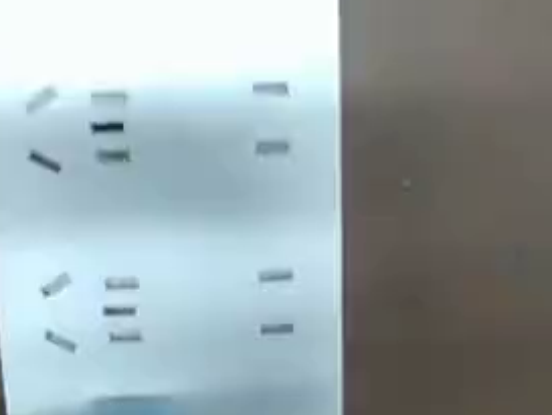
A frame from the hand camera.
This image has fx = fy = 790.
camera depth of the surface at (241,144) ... 0.17 meters
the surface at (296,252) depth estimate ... 0.18 meters
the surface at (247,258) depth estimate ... 0.17 meters
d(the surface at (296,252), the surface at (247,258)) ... 0.01 meters
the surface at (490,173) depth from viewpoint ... 0.20 meters
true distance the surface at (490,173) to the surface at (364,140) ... 0.03 meters
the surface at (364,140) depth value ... 0.20 meters
